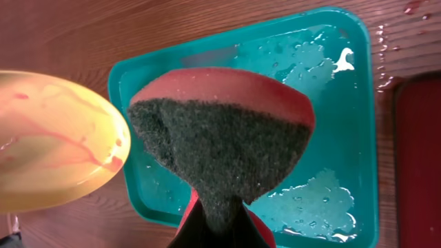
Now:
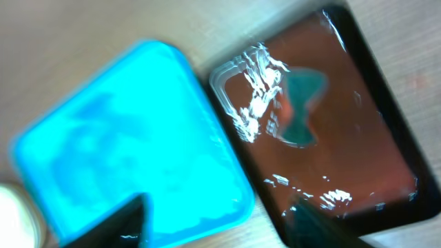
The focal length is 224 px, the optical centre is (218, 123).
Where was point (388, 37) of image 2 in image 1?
out of view
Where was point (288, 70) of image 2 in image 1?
out of view
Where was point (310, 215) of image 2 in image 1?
on the gripper
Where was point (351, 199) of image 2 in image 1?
out of view
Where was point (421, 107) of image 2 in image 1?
out of view
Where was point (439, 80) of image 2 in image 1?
out of view
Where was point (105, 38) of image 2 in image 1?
out of view
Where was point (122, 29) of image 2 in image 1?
out of view
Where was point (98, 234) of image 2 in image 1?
on the gripper
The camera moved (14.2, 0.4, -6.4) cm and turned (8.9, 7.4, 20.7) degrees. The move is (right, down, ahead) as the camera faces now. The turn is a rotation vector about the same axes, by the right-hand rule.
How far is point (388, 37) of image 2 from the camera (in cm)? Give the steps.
Same point in image 1: out of view, so can't triangulate
Depth by eye ≈ 25.7 cm
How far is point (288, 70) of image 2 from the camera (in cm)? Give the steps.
Same point in image 1: out of view, so can't triangulate
Depth by eye ≈ 29.3 cm
